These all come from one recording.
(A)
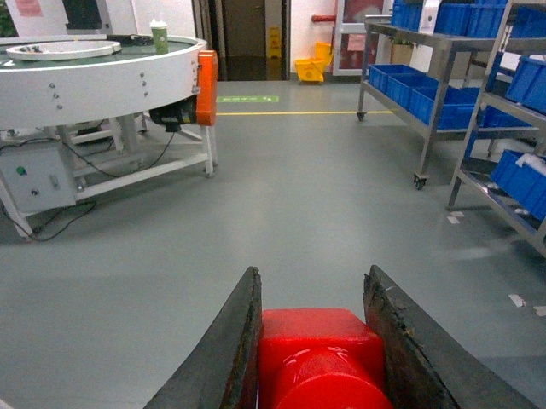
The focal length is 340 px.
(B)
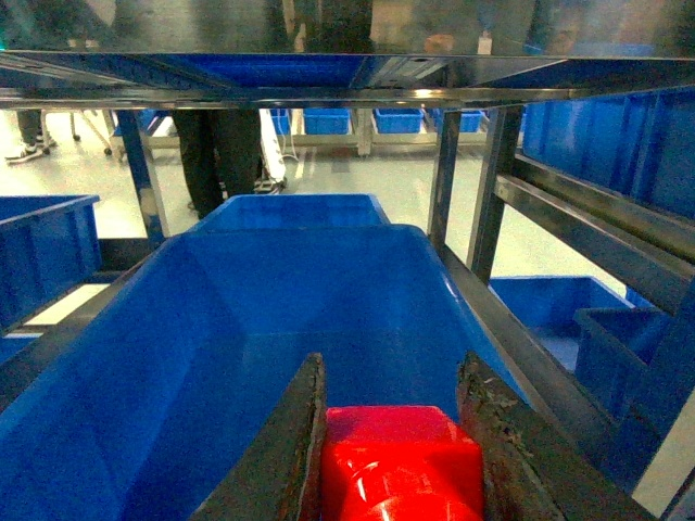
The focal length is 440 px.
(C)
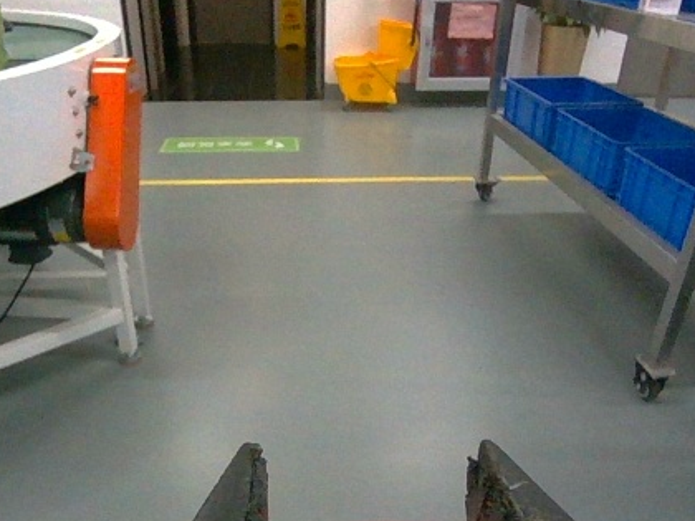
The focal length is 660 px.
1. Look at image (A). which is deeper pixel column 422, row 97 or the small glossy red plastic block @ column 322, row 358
That's pixel column 422, row 97.
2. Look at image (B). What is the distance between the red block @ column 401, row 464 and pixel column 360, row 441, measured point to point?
Approximately 0.01 meters.
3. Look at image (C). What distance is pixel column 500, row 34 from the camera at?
It's about 2.82 meters away.
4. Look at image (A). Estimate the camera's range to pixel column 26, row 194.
Approximately 1.68 meters.
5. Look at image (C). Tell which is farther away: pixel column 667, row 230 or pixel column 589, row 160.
I think pixel column 589, row 160.
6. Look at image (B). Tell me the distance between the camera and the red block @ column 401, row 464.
Estimated at 0.07 meters.
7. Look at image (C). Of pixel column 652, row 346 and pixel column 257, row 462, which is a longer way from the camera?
Pixel column 652, row 346 is more distant.
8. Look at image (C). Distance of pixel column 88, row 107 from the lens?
Looks like 1.50 meters.
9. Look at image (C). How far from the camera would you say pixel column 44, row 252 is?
1.60 meters, roughly.
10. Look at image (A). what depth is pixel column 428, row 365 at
0.06 meters or so.
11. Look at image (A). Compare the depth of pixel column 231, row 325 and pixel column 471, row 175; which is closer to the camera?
Pixel column 231, row 325 is nearer.
